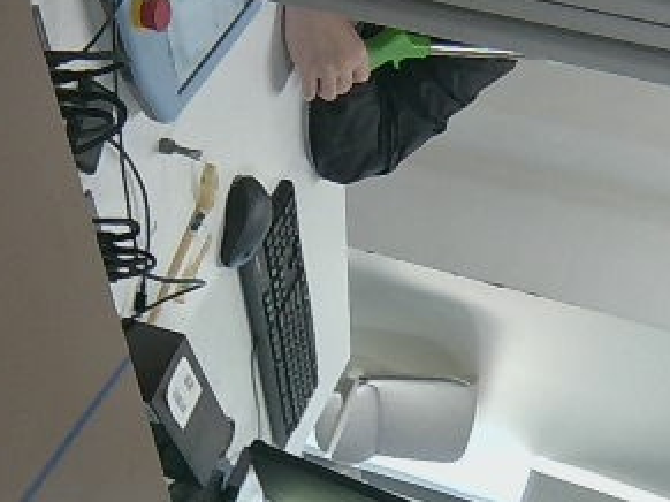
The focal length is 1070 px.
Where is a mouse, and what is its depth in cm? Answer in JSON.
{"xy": [247, 201], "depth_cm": 122.8}
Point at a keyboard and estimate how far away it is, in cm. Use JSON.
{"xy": [272, 277], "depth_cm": 141.8}
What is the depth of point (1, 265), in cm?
68.6
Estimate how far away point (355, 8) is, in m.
0.521
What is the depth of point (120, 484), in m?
0.954
